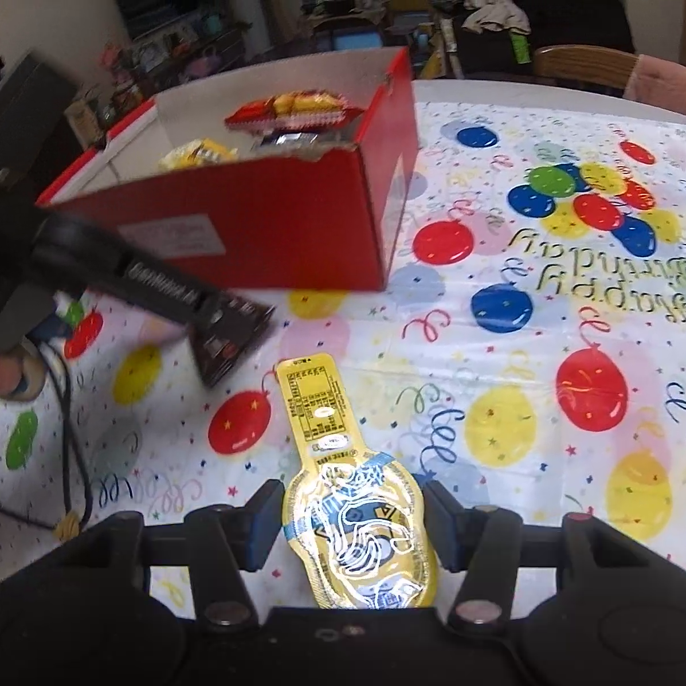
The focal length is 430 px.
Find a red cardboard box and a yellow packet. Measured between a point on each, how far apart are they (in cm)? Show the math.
Red cardboard box: pixel (311, 218), depth ≈ 22.2 cm
Yellow packet: pixel (352, 516), depth ≈ 13.1 cm
Offset in the image plane ≈ 13.6 cm
Depth offset = 22.2 − 13.1 = 9.1 cm
Straight-line distance = √(offset in the image plane² + depth offset²) = √(13.6² + 9.1²) = 16.4 cm
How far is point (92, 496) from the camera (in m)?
0.228
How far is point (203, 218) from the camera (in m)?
0.233
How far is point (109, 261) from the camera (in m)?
0.133
